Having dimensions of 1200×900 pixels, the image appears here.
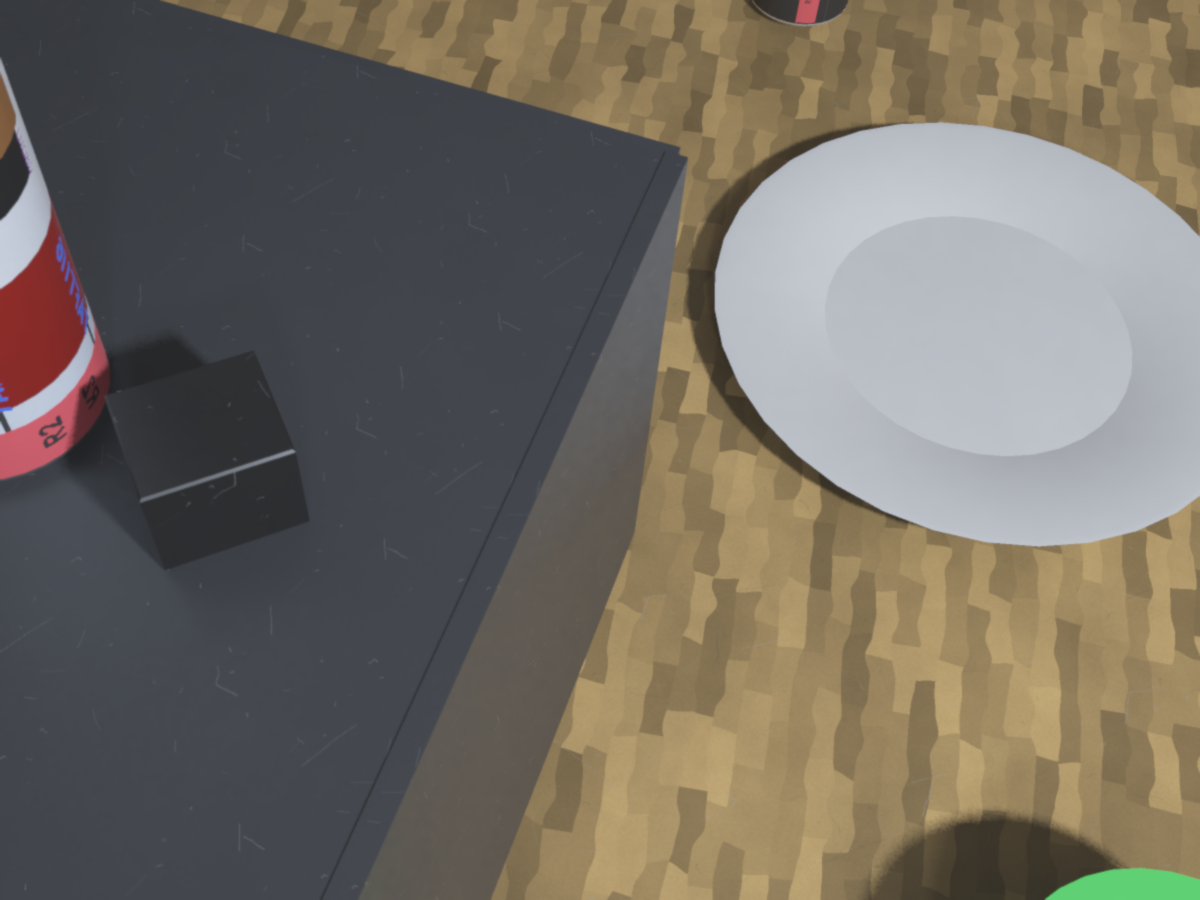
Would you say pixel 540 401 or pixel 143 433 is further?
pixel 540 401

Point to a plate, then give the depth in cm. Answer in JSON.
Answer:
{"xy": [972, 332], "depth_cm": 64.7}

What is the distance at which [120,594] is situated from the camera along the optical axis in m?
0.328

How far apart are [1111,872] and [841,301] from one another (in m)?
0.280

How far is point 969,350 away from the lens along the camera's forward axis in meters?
0.641

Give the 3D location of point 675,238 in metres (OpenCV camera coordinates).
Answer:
(0.023, -0.064, 0.441)

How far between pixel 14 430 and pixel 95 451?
25mm

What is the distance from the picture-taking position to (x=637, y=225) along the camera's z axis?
1.312ft

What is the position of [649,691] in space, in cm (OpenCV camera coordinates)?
(1.8, 9.0, 54.4)

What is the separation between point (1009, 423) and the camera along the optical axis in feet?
2.032

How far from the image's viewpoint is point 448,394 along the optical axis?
364 mm

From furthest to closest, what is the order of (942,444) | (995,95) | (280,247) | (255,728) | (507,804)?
(995,95) > (942,444) > (507,804) > (280,247) > (255,728)

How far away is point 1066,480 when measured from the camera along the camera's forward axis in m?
0.597

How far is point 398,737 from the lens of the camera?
0.312 meters

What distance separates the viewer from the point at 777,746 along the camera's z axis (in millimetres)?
535

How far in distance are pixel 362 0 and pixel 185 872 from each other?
1.846 ft

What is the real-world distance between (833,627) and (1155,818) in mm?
132

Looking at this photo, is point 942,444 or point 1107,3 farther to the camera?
point 1107,3
